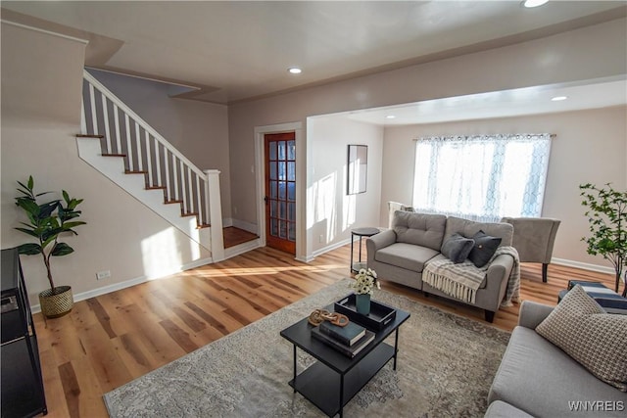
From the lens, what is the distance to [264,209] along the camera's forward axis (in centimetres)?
513

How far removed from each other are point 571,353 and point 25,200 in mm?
4512

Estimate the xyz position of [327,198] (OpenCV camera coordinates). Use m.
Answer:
(0.24, -0.19, 4.89)

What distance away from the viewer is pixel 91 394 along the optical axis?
1989 mm

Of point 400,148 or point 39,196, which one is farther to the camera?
point 400,148

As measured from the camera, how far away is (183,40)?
8.09 feet

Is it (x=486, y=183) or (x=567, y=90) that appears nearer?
(x=567, y=90)

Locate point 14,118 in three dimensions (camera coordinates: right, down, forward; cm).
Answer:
(-285, -86, 271)

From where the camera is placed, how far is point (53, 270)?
3.09m

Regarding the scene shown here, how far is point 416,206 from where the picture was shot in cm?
605

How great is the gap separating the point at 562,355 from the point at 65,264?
14.7ft

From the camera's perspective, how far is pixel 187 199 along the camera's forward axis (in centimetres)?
507

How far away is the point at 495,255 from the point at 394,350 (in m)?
1.70

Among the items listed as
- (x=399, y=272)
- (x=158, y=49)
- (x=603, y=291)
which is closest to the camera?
(x=603, y=291)

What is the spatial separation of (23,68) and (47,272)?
2.00 m

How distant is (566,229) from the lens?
4.54 m

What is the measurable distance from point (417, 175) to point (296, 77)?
349 centimetres

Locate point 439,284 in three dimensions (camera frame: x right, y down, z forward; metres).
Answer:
(1.37, 0.82, 3.10)

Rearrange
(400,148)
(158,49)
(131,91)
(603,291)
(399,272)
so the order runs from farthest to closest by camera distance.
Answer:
(400,148) > (131,91) > (399,272) > (158,49) > (603,291)

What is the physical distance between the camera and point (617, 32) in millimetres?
2025

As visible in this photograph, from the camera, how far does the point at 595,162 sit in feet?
13.9

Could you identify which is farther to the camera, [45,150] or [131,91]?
[131,91]

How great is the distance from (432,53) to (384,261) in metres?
2.33
